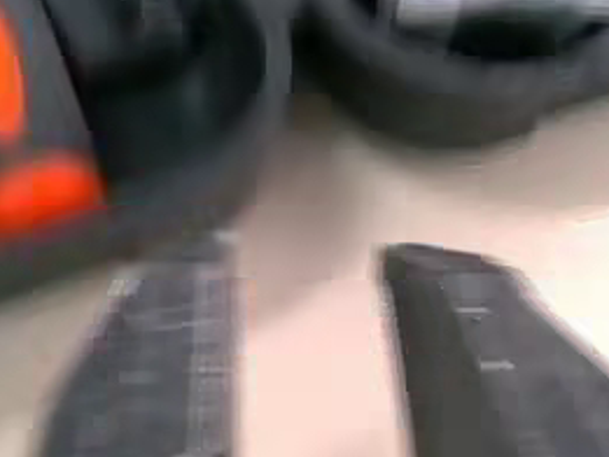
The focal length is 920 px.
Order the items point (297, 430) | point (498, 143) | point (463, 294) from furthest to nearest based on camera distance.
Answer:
1. point (498, 143)
2. point (297, 430)
3. point (463, 294)

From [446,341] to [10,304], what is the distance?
0.298ft

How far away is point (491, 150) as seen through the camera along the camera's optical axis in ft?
0.580

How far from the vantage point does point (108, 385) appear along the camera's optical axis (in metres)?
0.075

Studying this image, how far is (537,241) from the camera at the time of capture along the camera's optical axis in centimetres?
16.7

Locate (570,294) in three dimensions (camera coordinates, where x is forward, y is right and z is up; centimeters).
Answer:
(16.2, 4.6, -1.1)

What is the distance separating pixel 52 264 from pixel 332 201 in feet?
0.174

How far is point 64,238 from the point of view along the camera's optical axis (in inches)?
5.40

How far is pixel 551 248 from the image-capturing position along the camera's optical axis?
0.547ft

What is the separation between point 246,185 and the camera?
153 mm

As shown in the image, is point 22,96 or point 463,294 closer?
point 463,294

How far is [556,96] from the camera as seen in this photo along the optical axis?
165 mm

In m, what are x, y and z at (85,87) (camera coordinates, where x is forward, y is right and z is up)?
(0.162, -0.038, 0.025)

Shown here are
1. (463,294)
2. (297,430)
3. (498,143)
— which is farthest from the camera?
(498,143)

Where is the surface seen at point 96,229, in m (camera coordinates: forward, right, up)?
(0.139, -0.031, 0.000)

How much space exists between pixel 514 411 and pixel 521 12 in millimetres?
114

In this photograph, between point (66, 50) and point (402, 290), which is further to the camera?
point (66, 50)

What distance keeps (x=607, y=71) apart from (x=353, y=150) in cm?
4.7

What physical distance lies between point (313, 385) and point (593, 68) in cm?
7.4

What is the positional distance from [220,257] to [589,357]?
0.037 meters

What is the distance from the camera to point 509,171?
0.574ft

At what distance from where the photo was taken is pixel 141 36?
0.164 meters
